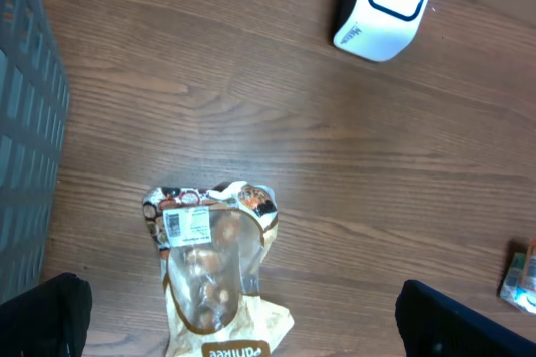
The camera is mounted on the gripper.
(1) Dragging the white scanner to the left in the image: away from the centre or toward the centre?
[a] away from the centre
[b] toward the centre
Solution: b
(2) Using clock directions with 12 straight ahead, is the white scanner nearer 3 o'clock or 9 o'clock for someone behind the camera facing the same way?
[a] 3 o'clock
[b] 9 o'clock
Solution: a
